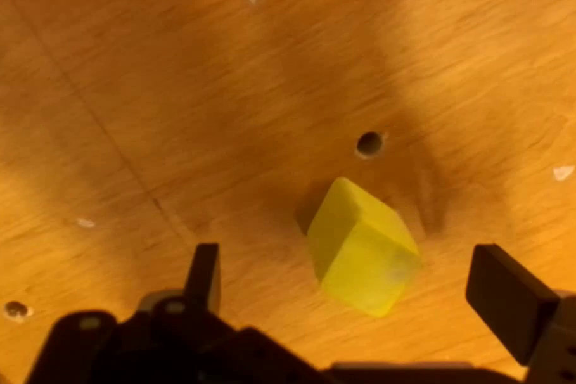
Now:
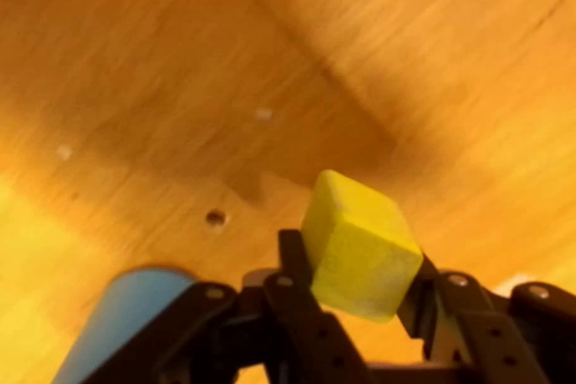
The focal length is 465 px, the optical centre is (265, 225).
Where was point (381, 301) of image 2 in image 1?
moved
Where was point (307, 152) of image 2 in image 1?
[127, 269]
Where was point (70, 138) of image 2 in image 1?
out of view
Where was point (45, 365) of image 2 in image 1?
out of view
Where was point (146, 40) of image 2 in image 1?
out of view
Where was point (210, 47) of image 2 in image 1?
[38, 147]
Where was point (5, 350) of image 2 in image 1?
out of view
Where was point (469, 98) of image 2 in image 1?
[294, 261]
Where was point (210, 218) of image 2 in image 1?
[11, 306]
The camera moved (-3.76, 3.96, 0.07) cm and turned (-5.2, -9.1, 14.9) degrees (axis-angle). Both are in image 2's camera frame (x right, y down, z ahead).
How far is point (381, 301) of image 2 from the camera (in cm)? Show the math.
Same point in image 1: it moved, so can't triangulate
Estimated depth ≈ 14.3 cm
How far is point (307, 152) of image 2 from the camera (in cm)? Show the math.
Same point in image 1: (127, 269)
Lens distortion: small
Without the rotation = (127, 269) rotated by (5.2, 9.1, -14.9) degrees = (214, 250)
Disparity in y = 250 − 152 = 98 px
Pixels from centre = 250 − 225 = 25 px
Depth = (focal length × move down − pixels from centre × move ahead) / disparity = (465 × 3.96 − 25 × 0.07) / 98 = (1841.4 − 1.75) / 98 = 1839.65 / 98 = 18.8 cm
